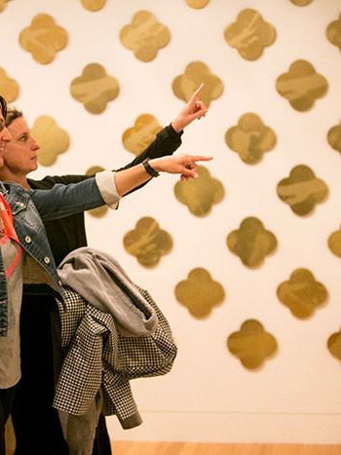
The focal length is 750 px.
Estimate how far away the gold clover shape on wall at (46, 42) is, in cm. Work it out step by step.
Edge pixels: (32, 18), (64, 49)
Actual size ≈ 18.7 cm
Size in pixels = √((64 − 32)² + (49 − 18)²) = 45 px
Distance from the camera = focal length × actual size ÷ size in pixels = 750 × 18.7 ÷ 45 = 311.7 cm
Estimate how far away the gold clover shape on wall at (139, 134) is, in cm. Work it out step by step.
Edge pixels: (155, 118), (125, 149)
Actual size ≈ 18.3 cm
Size in pixels = √((155 − 125)² + (149 − 118)²) = 43 px
Distance from the camera = focal length × actual size ÷ size in pixels = 750 × 18.3 ÷ 43 = 319.2 cm
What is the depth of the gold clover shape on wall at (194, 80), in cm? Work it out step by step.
Edge pixels: (187, 64), (219, 97)
Actual size ≈ 19.2 cm
Size in pixels = √((219 − 187)² + (97 − 64)²) = 46 px
Distance from the camera = focal length × actual size ÷ size in pixels = 750 × 19.2 ÷ 46 = 313.0 cm
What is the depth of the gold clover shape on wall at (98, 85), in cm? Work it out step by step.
Edge pixels: (82, 70), (114, 100)
Actual size ≈ 18.5 cm
Size in pixels = √((114 − 82)² + (100 − 70)²) = 44 px
Distance from the camera = focal length × actual size ÷ size in pixels = 750 × 18.5 ÷ 44 = 315.3 cm
